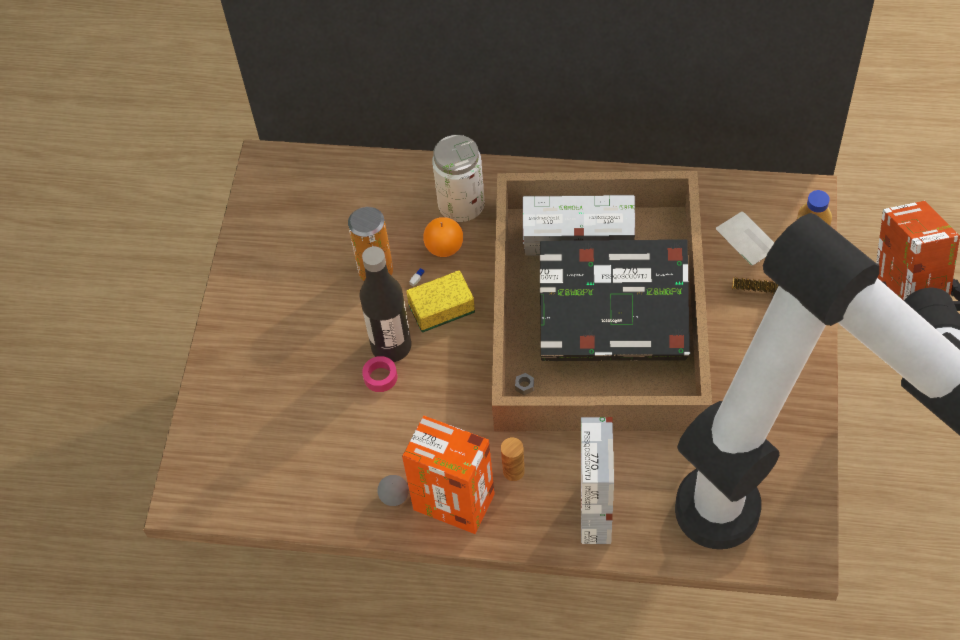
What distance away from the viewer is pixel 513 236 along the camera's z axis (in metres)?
2.313

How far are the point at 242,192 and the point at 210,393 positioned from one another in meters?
0.363

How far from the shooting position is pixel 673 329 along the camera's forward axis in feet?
6.966

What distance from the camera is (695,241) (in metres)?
2.202

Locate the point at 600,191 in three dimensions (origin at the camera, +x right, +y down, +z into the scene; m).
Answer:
(0.183, -0.195, 2.297)

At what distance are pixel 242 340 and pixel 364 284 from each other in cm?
26.3

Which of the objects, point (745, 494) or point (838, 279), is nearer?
point (838, 279)

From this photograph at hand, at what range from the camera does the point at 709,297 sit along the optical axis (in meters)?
2.239

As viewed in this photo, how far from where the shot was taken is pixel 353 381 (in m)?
2.195

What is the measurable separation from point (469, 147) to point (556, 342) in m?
0.332

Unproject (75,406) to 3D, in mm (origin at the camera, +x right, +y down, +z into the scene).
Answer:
(-824, 176, 3085)

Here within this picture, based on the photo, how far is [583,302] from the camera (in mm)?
2137

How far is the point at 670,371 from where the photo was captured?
2.172 m

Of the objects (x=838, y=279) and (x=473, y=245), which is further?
(x=473, y=245)

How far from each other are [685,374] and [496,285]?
299mm

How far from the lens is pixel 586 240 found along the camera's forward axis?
215.1 centimetres

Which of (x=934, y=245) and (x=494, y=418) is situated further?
(x=494, y=418)

